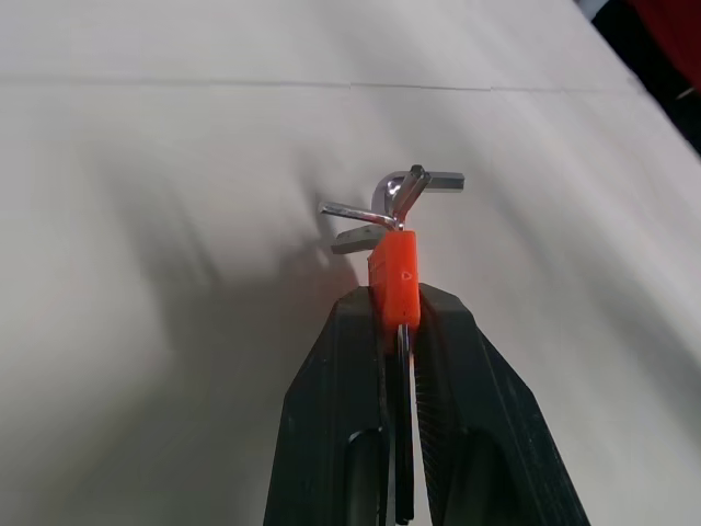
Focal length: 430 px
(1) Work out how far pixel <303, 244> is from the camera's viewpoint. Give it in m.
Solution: The camera is 0.120 m from pixel <303, 244>.
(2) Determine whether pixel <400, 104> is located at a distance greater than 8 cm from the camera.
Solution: yes
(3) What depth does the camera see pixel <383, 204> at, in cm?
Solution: Looks like 11.7 cm.
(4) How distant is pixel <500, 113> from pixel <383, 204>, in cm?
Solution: I get 15.3 cm.
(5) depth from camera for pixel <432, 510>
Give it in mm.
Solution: It's about 76 mm away.
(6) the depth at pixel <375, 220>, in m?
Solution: It's roughly 0.113 m from the lens.
